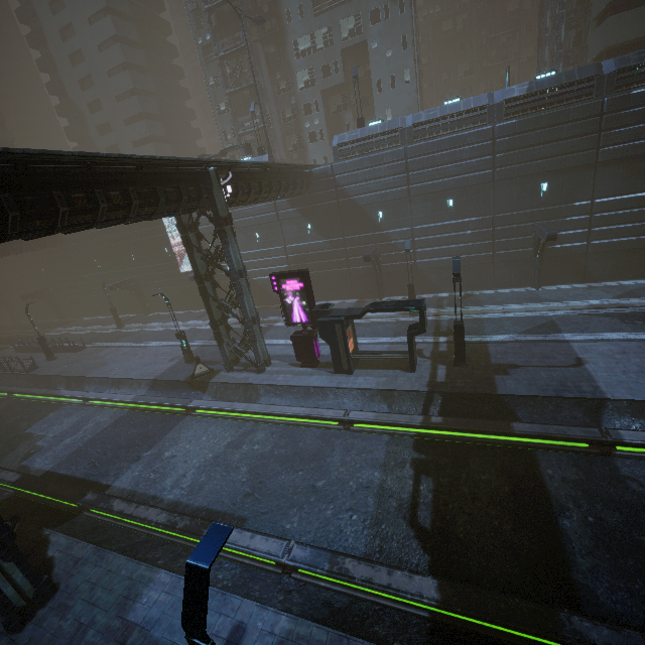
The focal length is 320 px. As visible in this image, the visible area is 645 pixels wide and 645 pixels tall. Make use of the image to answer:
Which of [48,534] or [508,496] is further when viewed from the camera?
[48,534]

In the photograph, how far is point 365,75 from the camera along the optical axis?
39.2 m

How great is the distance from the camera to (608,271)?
23.5m

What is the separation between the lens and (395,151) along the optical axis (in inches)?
979

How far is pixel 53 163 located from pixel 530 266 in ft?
94.4

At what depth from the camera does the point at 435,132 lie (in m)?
24.0

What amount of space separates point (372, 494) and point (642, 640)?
726cm

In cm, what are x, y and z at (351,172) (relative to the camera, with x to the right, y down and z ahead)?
(237, -1236, 2662)

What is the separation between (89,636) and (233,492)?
5661 millimetres

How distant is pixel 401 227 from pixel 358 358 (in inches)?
563

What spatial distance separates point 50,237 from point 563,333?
2108 inches

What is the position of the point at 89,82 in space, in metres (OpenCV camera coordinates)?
(-34.59, -35.64, 47.81)

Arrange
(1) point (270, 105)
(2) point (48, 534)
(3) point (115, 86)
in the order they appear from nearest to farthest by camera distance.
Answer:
(2) point (48, 534) < (1) point (270, 105) < (3) point (115, 86)

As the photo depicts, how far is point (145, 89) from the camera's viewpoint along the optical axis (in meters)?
46.8

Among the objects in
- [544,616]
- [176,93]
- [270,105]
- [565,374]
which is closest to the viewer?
[544,616]

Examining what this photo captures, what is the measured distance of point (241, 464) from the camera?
589 inches

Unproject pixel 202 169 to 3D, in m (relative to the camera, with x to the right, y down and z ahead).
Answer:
(-6.09, -7.72, 16.31)

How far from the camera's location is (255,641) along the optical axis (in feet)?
25.6

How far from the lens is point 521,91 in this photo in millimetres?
21547

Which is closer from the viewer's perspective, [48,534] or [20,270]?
[48,534]

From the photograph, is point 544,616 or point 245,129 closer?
point 544,616

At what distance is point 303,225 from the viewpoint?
30.0m

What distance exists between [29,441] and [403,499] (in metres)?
22.9
